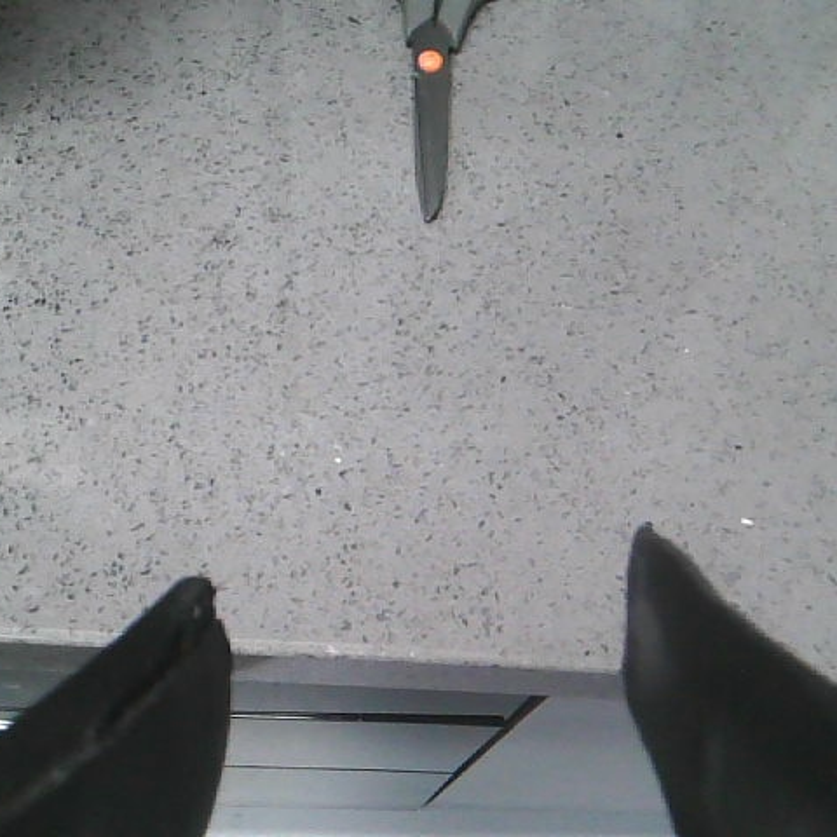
After a 21 cm push forward along its pointing axis, is the end effector still shy of the scissors? -> yes
How far do I shift left or right to line up with the scissors? Report lengths in cm. -> My estimate is 0.6 cm to the right.
